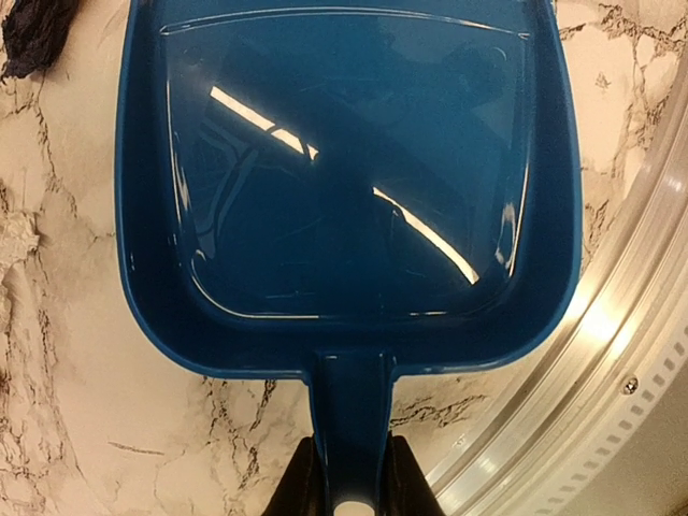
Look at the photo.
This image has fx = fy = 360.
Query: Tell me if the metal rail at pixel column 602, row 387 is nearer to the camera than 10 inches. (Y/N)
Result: Y
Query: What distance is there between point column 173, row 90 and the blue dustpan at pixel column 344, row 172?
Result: 2.2 inches
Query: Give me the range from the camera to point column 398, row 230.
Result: 3.9 inches
